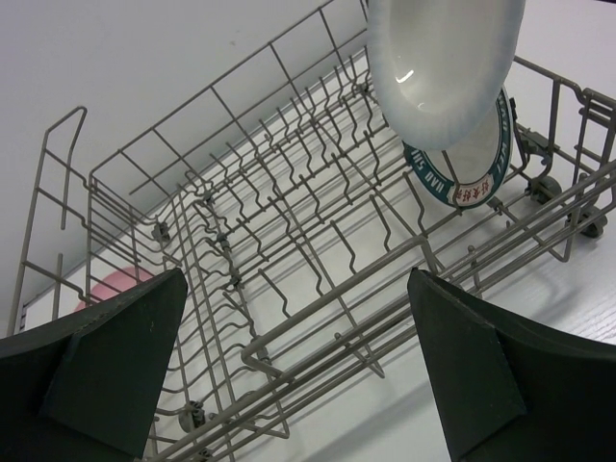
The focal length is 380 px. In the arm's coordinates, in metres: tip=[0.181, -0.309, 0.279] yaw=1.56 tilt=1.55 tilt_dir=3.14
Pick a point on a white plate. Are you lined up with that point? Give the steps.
White plate: pixel (441, 55)
Where the gripper would land if it went straight down: (417, 422)
Error right in the picture: about 0.100 m
Error up in the picture: about 0.230 m
Picture right, in the arm's axes = (cos(yaw), sin(yaw)) = (cos(1.56), sin(1.56)) = (0.011, 1.000)
Picture up, in the arm's axes = (-sin(yaw), cos(yaw)) = (-1.000, 0.011)
Move = error right * picture right + error up * picture up = 0.100 * (0.011, 1.000) + 0.230 * (-1.000, 0.011) = (-0.229, 0.103) m
Goal = tip + move = (0.181, -0.309) + (-0.229, 0.103) = (-0.048, -0.206) m
Distance to move = sqrt((-0.229)^2 + 0.103^2) = 0.251 m
Lined up (within 0.02 m)? 0.251 >= 0.02, so no
